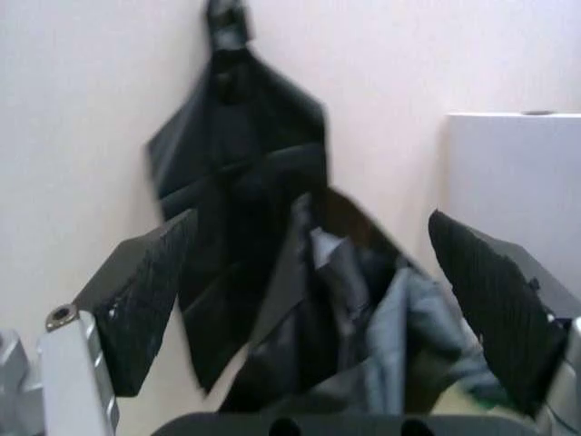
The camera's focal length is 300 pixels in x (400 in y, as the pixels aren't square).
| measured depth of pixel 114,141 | 36.8 cm |
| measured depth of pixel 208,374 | 42.9 cm |
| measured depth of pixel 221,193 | 40.1 cm |
